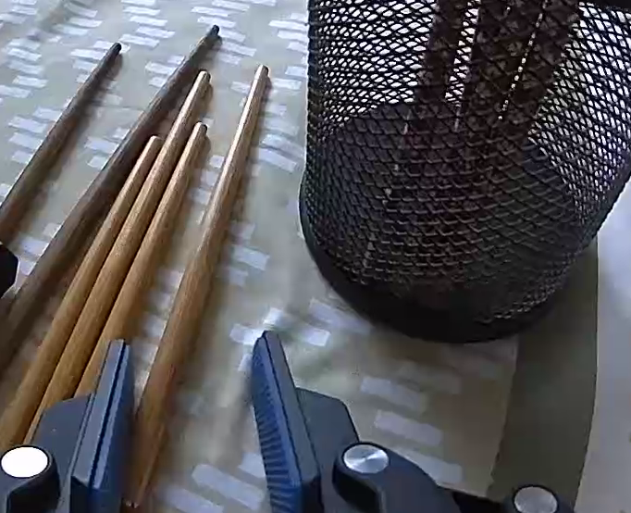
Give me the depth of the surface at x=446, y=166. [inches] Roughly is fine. 4 in
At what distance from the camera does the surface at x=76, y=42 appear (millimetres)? 201 mm
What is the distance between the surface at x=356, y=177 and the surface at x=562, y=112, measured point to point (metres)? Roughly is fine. 0.05 m
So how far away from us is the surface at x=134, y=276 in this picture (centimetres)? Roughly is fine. 14 cm
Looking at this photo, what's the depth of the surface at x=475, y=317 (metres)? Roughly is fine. 0.13 m
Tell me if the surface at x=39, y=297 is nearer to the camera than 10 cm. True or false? False
